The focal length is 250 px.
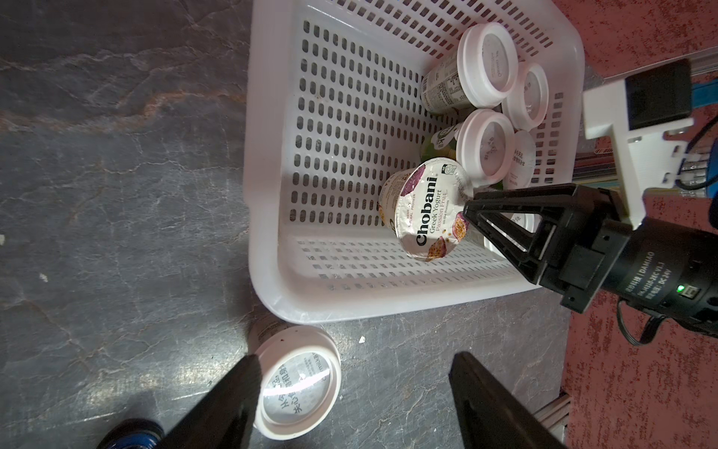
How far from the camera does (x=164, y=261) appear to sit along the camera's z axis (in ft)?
0.636

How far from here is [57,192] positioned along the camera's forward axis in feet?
0.531

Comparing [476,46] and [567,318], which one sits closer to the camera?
[476,46]

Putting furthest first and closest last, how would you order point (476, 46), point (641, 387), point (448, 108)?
1. point (641, 387)
2. point (448, 108)
3. point (476, 46)

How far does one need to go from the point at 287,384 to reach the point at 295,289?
8.5cm

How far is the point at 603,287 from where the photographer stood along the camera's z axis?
0.177 meters

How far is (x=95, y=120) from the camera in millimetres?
168

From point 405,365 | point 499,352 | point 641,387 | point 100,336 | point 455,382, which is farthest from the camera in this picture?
point 641,387

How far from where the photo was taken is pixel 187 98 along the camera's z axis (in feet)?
0.629

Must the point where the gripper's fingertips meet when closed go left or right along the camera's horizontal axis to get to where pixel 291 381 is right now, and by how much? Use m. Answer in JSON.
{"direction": "left", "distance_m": 0.047}

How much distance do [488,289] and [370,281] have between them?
12.4 cm

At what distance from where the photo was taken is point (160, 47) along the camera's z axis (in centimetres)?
18.1

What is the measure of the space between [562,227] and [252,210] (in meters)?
0.206

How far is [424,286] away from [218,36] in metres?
0.246

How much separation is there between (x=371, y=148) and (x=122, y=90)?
20.3 centimetres

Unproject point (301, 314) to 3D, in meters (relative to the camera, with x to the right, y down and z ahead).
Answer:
(-0.031, 0.048, 0.142)

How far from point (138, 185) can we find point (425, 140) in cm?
28.1

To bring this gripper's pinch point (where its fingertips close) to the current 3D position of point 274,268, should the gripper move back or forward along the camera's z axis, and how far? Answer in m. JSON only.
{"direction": "forward", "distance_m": 0.037}

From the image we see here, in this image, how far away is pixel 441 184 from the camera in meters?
0.241

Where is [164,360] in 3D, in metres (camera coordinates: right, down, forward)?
(-0.152, 0.102, 0.200)

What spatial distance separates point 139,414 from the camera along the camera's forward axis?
0.194 m

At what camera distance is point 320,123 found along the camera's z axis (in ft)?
0.793

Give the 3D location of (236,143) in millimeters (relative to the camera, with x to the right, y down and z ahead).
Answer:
(-101, -62, 211)

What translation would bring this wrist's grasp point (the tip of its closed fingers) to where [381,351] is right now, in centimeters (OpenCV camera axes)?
(3.1, 9.9, 21.9)

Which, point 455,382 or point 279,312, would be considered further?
point 279,312

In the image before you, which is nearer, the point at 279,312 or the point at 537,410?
the point at 279,312

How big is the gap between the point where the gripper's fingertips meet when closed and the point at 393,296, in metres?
0.087
